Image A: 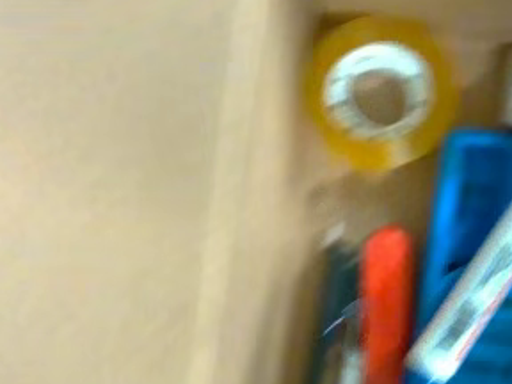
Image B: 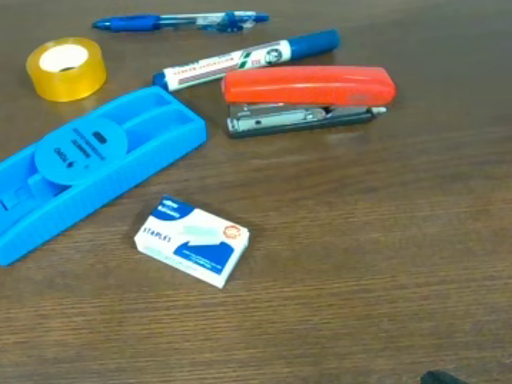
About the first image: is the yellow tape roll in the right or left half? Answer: Right
